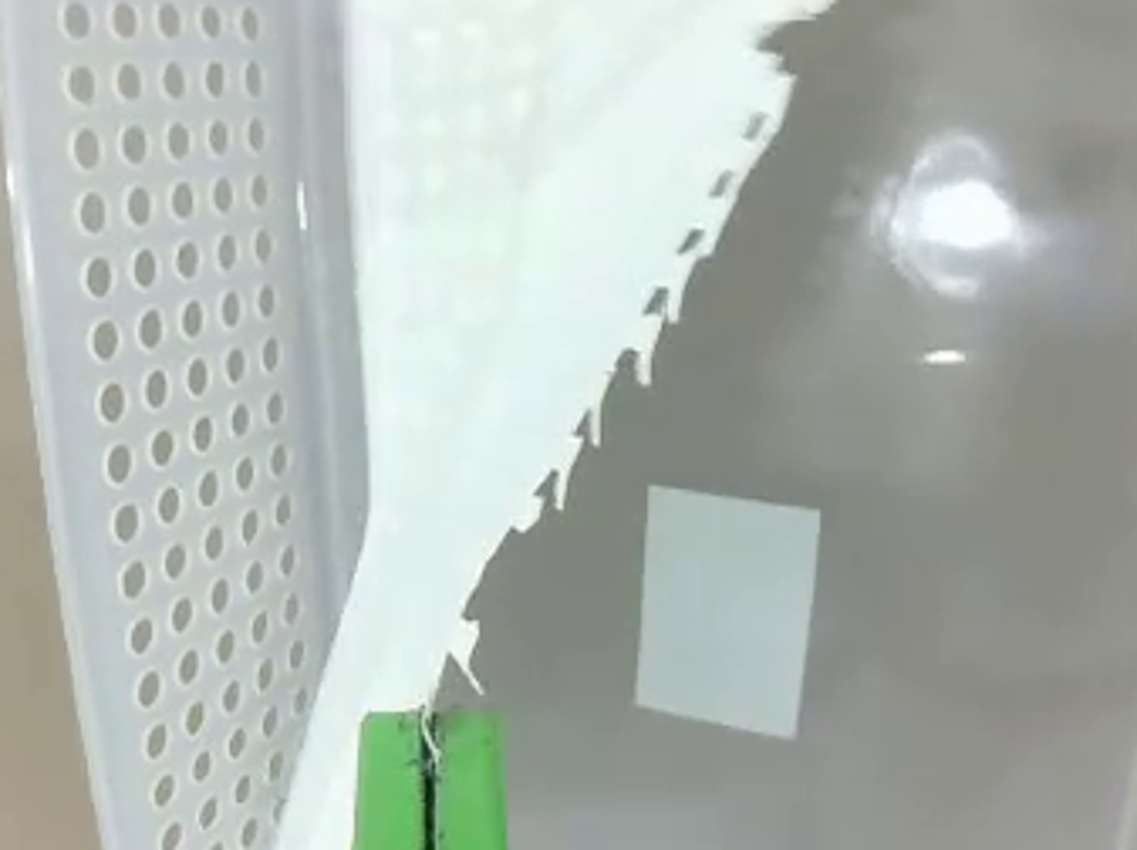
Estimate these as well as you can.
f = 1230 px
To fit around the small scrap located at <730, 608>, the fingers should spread 0.035 metres.
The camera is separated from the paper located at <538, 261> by 0.242 metres.
